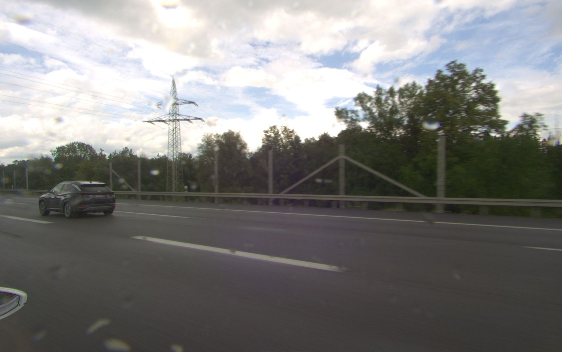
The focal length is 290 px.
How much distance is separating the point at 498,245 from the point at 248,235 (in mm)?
6367

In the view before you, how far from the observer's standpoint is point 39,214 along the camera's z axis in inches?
556

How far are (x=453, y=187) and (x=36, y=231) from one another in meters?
37.3

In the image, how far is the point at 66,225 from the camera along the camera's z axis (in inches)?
413

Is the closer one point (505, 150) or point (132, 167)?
point (505, 150)

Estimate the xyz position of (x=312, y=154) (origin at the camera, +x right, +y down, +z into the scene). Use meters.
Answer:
(5.39, -4.53, 49.75)

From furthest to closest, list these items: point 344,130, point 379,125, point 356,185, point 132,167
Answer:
1. point 132,167
2. point 344,130
3. point 379,125
4. point 356,185

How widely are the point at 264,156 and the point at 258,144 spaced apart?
232 centimetres

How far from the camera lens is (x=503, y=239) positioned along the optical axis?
24.9 feet

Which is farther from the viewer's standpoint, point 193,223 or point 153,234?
point 193,223

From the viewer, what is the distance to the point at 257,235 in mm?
8413

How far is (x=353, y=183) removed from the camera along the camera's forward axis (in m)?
40.4

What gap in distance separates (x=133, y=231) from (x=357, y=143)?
4686cm

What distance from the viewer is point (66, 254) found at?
6192 millimetres

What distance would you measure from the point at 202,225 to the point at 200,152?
135ft

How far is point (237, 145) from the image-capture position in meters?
54.4

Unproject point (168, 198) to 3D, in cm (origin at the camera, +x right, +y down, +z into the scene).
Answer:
(-1187, 170, 3017)

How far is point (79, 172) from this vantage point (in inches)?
3113

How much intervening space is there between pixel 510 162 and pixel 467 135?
6469mm

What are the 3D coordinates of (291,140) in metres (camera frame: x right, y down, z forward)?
(1.79, -7.20, 52.69)

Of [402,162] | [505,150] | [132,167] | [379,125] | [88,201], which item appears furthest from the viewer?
[132,167]

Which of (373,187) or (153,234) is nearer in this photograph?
(153,234)

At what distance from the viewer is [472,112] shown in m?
33.4
